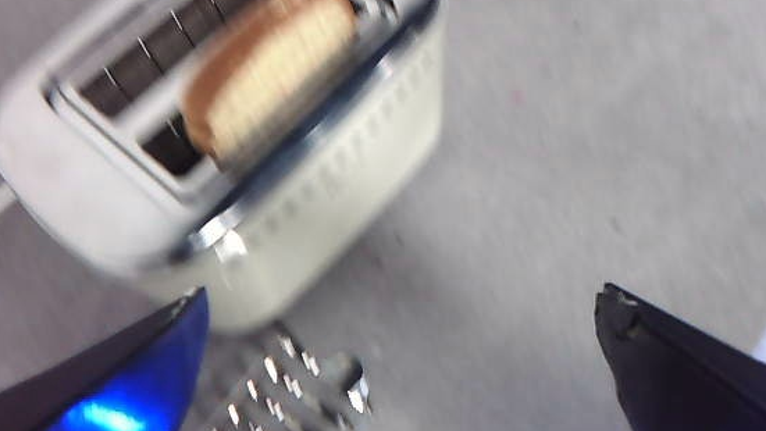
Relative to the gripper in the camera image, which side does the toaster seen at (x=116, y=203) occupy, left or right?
left
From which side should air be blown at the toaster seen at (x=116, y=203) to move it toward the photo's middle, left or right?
left
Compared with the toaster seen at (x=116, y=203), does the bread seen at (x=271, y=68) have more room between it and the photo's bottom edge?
yes
